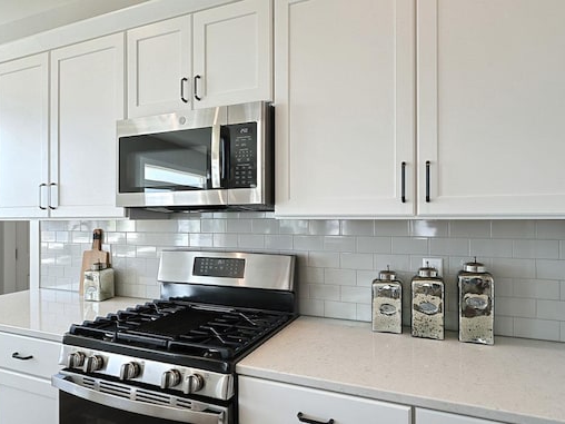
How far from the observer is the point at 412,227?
171 cm

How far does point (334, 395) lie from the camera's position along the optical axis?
1177mm

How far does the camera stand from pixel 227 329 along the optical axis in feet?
5.12

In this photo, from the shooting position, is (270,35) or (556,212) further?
(270,35)

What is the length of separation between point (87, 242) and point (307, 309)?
1470mm

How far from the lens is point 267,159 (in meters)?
1.60

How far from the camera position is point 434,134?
1.38 meters

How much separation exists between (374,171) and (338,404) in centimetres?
78

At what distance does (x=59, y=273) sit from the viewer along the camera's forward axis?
2.52m

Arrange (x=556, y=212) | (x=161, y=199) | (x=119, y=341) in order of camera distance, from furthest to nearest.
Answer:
1. (x=161, y=199)
2. (x=119, y=341)
3. (x=556, y=212)

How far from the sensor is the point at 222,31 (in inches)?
66.6

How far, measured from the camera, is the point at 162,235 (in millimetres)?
2222

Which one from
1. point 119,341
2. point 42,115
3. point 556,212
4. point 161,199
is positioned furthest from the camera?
point 42,115

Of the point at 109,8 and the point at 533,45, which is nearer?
the point at 533,45

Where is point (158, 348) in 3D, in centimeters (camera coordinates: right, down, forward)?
(-44, 49, 140)

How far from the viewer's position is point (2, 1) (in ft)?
8.28

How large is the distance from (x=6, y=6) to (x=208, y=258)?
2.24m

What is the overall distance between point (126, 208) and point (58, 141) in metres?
0.59

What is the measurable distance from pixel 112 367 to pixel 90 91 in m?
1.36

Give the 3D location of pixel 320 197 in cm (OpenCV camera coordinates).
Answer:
(15, -6, 154)

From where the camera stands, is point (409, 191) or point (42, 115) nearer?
point (409, 191)

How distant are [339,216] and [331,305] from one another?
1.73 feet

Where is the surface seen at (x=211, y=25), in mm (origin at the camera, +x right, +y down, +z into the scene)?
(-307, -810, 1714)
